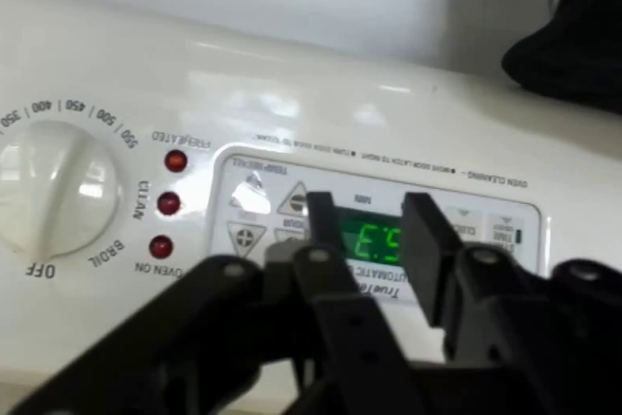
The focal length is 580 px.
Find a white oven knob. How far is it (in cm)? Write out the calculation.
Position in the image: (48, 199)
Opposite edges: (10, 244), (94, 138)
Span in the image = √((94 − 10)² + (244 − 138)²) = 135 px
Physical span ≈ 5.0 cm
Depth = focal length × physical span ÷ span in the image = 580 × 5.0 ÷ 135 = 21.5 cm
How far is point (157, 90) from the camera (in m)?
0.24
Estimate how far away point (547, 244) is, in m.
0.26
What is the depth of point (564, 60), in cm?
22.0
